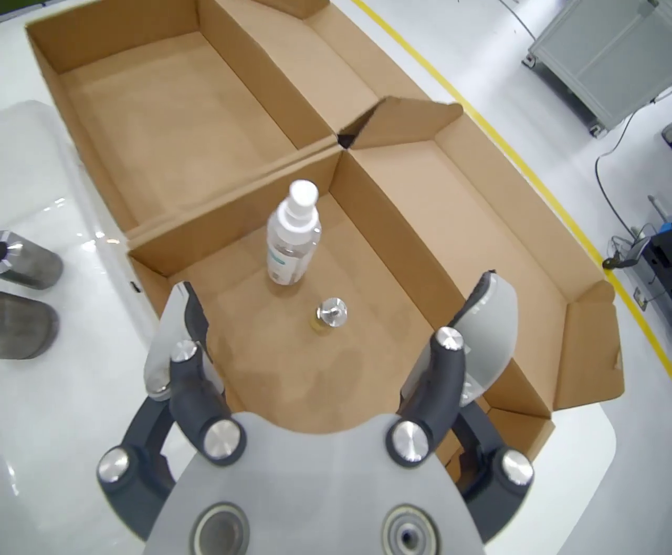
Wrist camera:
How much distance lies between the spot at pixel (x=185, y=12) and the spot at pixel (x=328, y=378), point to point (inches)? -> Around 20.0 in
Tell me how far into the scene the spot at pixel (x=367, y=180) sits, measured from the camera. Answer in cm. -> Around 24.6 cm
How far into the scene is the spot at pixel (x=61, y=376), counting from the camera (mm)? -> Around 202 mm
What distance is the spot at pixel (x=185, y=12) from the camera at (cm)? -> Around 32.2 cm
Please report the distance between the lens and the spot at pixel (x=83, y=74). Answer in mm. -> Around 291 mm
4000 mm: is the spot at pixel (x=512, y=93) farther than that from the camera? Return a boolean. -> False
